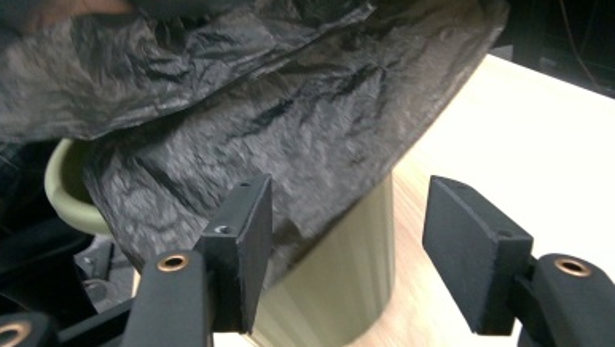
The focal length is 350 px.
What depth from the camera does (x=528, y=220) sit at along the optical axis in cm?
31.0

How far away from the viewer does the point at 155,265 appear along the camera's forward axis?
65 mm

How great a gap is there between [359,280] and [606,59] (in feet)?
5.268

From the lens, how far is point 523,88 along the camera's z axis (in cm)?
46.2

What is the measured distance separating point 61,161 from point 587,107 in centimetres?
52.0

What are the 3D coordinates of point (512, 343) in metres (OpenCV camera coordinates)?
(0.146, 0.121, 0.241)

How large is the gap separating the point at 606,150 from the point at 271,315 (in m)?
0.371

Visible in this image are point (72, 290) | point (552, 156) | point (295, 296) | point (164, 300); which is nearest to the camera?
point (164, 300)

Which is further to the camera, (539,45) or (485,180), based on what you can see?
(539,45)

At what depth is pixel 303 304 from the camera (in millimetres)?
221

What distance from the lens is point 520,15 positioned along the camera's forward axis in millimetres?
1354

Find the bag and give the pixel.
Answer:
(297, 136)

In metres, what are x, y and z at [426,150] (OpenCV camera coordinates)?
(0.145, -0.028, 0.419)

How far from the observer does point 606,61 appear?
4.220 feet

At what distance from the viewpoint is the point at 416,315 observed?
274 millimetres

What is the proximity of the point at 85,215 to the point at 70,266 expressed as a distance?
1.530ft

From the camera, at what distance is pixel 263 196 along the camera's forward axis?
0.091 metres

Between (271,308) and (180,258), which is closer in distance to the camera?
(180,258)
